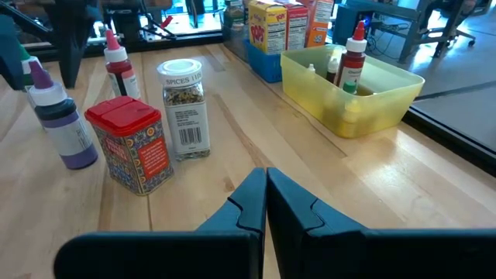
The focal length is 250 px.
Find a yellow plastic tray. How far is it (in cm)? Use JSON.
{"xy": [355, 115], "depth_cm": 31.3}
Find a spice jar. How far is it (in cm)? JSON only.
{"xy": [180, 70], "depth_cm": 24.4}
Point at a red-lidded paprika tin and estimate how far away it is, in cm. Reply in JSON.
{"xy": [122, 118], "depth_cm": 22.3}
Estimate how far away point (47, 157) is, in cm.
30.5
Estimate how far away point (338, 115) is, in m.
0.325
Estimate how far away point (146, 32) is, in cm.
64.4
